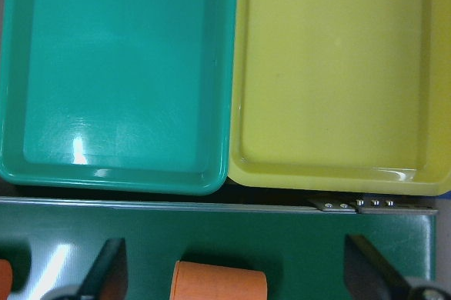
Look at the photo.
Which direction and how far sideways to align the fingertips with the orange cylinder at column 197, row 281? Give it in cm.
Something like 2.0 cm to the left.
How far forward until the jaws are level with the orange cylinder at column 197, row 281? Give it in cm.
That'd be 13.6 cm.
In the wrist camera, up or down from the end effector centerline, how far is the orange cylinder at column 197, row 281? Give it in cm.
About 10.0 cm down.
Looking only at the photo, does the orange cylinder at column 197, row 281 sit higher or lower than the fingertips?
In the photo, the orange cylinder at column 197, row 281 appears lower than the fingertips.
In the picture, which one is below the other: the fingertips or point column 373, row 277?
Point column 373, row 277 appears below the fingertips in the picture.
